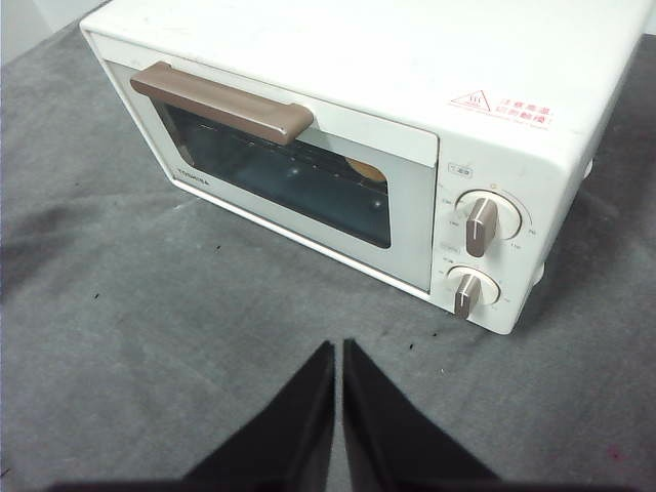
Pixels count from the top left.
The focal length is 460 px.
- Hey, which is nearer the camera, the bread seen at (367, 170) or the spot at pixel (491, 369)?
Options: the bread seen at (367, 170) | the spot at pixel (491, 369)
- the bread seen at (367, 170)
- I need to know if the oven seen at (338, 133) is closer than 50 cm to the camera.
Options: Yes | No
- Yes
- If I'm looking through this camera, how far away is the spot at pixel (445, 309)?
Options: 174.6 cm | 61.8 cm | 36.8 cm | 103.9 cm
- 36.8 cm
- Say the depth of the spot at pixel (587, 473).
Options: 31.4 cm | 52.3 cm | 18.9 cm | 87.0 cm
- 31.4 cm
- Depth to the spot at pixel (230, 298), please.
Options: 86.3 cm | 21.7 cm | 43.3 cm | 10.9 cm
- 43.3 cm
- Give me the range from the camera to the spot at pixel (35, 328).
Options: 87.6 cm | 43.9 cm
- 43.9 cm
- distance from camera to the spot at pixel (247, 168)?
Options: 42.3 cm | 20.6 cm
- 42.3 cm
- Estimate depth: the spot at pixel (271, 91).
Options: 98.6 cm | 28.8 cm | 53.3 cm | 15.6 cm
- 28.8 cm
